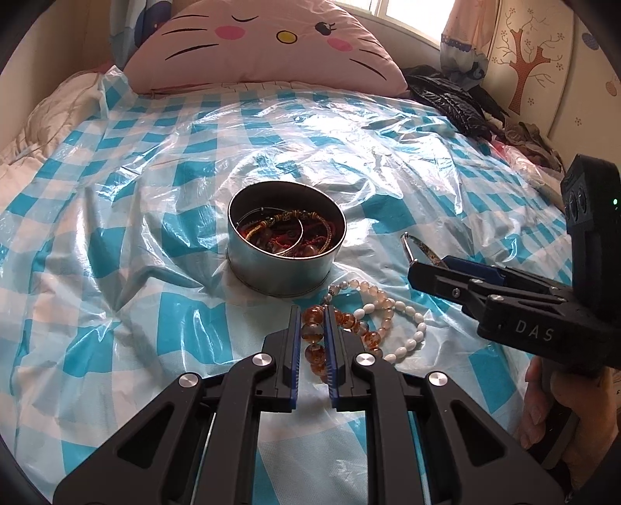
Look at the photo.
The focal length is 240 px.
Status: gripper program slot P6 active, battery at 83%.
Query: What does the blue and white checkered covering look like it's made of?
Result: Thin, shiny plastic
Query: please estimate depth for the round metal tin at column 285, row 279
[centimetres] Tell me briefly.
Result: It's about 17.7 cm away.
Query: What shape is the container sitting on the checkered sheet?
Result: It is a short, open-topped cylinder.
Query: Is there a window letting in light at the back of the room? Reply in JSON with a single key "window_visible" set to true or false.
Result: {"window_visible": true}
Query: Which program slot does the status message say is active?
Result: Slot P6
